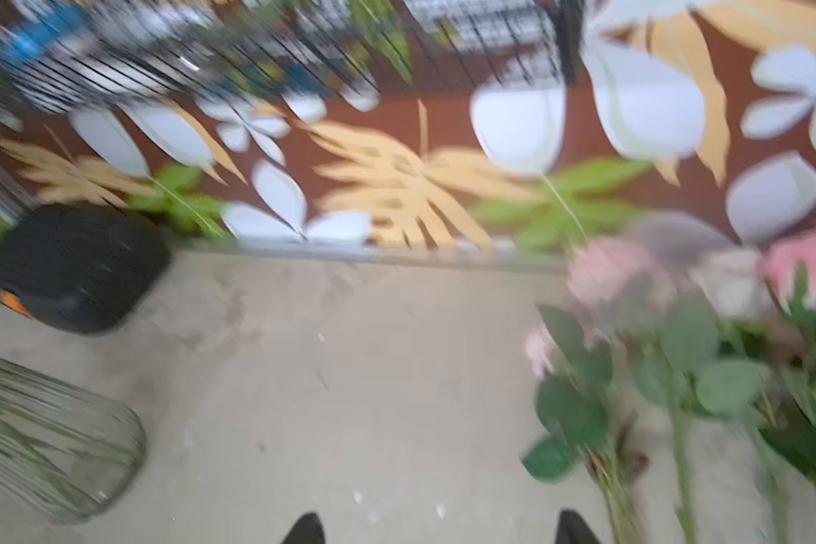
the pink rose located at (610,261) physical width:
40 millimeters.
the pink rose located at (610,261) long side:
60 millimeters.
